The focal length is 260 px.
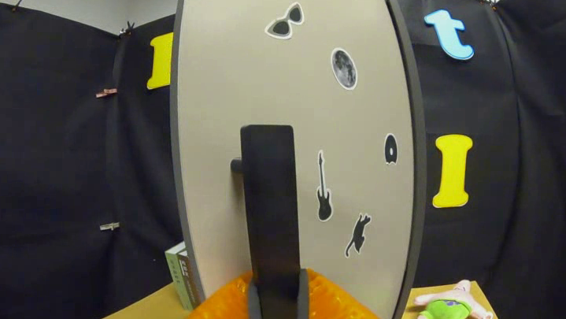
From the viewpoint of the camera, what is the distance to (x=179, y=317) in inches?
21.34

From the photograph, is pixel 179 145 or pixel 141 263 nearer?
pixel 179 145

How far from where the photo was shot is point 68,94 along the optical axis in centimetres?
79.1

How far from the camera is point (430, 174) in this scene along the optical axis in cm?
82.9

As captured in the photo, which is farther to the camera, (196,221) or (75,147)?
(75,147)

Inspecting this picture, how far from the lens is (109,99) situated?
3.360 ft

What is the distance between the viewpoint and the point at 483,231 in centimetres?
77.0

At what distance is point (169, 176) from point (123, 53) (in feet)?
2.661

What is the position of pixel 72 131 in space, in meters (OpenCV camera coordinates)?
(-0.887, -0.137, 0.819)

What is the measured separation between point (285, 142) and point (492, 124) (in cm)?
106.9

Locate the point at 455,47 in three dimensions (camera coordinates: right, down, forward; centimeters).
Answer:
(71.5, -53.7, 80.1)

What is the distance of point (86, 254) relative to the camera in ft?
2.518

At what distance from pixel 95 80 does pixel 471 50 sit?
1.694m

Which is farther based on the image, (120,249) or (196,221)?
(120,249)

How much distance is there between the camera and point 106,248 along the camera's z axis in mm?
878

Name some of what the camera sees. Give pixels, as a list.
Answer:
- cabinet door (292, 105)
- small plush toy (451, 309)

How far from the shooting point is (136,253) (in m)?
0.969

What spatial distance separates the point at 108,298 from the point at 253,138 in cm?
123.6
